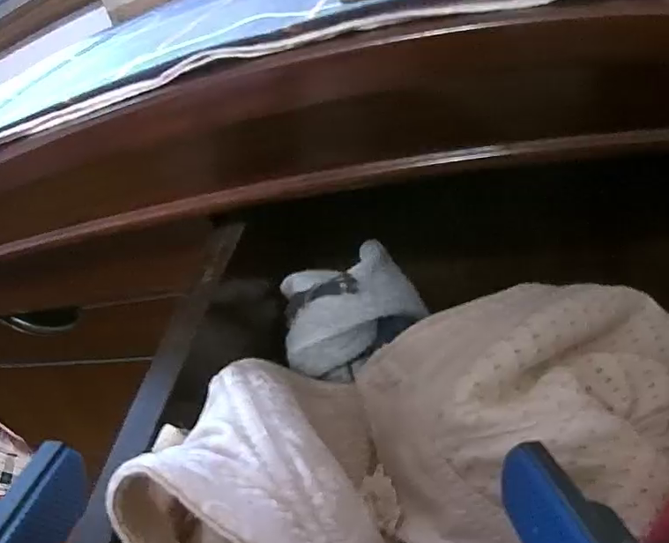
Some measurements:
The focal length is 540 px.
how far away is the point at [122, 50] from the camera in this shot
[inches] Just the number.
11.7

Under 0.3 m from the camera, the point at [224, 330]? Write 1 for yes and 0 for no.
1

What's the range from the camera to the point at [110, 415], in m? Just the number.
0.389

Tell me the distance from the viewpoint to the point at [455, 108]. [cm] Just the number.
17.5

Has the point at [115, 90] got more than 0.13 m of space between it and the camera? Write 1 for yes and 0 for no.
1

